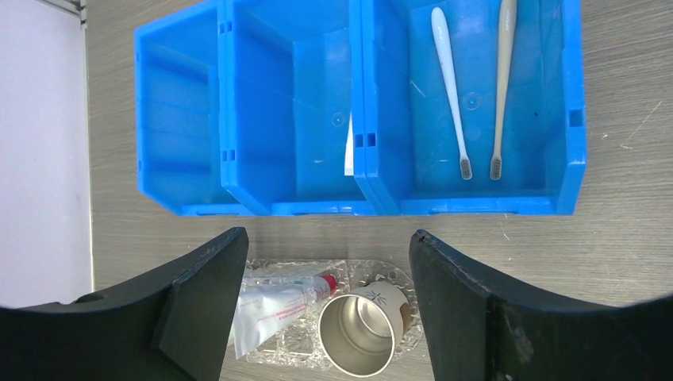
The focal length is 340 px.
1. From this vantage point, how far off is the tray at pixel x=278, y=351? No need to be exact.
0.36 m
2. From this vantage point, how far off is the packet at pixel x=273, y=308? No need to be exact.
0.31 m
3. From this vantage point, how far off is the spot at pixel x=398, y=326? No need to be exact.
0.32 m
